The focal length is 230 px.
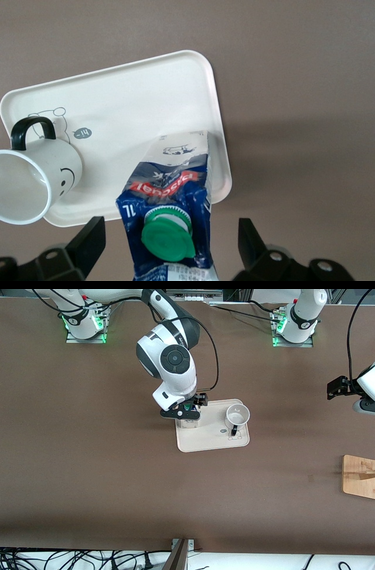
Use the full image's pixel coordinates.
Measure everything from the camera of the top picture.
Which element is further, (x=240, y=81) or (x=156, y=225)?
(x=240, y=81)

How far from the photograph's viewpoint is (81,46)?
0.306 meters

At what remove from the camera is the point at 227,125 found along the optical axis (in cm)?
32.2

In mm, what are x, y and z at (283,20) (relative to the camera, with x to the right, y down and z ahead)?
(120, -154, 286)

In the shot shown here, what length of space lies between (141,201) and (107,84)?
221 mm

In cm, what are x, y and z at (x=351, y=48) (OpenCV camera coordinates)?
(21.0, -12.0, 28.9)

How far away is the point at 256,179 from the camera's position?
13.31 inches

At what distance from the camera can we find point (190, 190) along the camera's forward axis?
0.148m

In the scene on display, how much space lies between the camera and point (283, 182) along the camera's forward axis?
337mm

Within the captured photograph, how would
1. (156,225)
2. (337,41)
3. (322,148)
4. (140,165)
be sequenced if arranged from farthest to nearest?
(322,148) → (337,41) → (140,165) → (156,225)

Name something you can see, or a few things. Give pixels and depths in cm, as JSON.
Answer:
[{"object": "cream tray", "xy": [147, 88], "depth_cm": 31.3}, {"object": "milk", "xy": [170, 217], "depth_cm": 13.9}]

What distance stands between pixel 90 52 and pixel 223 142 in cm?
22.0

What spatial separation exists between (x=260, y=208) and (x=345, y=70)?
0.736 ft

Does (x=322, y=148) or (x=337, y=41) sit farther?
(x=322, y=148)

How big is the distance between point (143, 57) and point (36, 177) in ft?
0.767

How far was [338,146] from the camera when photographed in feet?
1.049

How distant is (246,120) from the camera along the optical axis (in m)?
0.318

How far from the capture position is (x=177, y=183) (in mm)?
167
